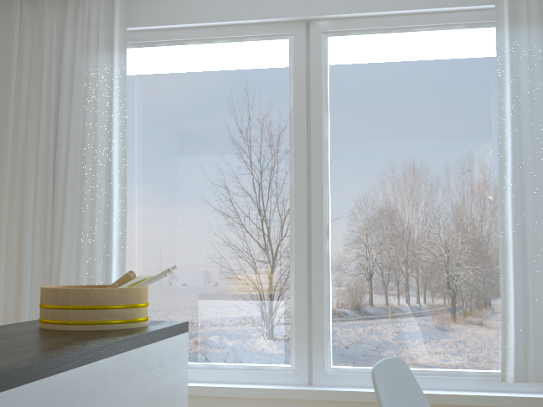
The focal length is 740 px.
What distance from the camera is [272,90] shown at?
4.00m

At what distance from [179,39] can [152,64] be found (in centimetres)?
21

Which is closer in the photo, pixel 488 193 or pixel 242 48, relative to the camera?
pixel 488 193

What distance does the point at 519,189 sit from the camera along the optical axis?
3598mm

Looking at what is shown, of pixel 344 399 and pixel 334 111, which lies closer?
pixel 344 399

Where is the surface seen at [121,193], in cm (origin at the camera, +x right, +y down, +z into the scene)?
(-81, -6, 398)

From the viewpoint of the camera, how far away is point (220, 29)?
4039mm

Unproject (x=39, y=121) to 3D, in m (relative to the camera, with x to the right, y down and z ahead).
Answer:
(-1.27, -0.45, 4.05)

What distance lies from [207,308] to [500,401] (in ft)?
5.02

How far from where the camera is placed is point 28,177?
159 inches

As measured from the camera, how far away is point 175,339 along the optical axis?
8.75ft

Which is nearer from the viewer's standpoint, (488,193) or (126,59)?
(488,193)

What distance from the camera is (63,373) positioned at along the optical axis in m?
1.80

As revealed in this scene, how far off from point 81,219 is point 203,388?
3.56 feet

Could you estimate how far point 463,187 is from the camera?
378 cm

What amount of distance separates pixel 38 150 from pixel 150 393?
2.07 meters

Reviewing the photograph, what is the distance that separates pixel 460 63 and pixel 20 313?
2654 millimetres

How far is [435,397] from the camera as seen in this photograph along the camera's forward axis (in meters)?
3.59

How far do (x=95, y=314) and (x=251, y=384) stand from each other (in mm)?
1567

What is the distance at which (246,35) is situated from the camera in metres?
4.01

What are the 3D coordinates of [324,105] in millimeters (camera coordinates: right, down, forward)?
(282, -518, 3923)
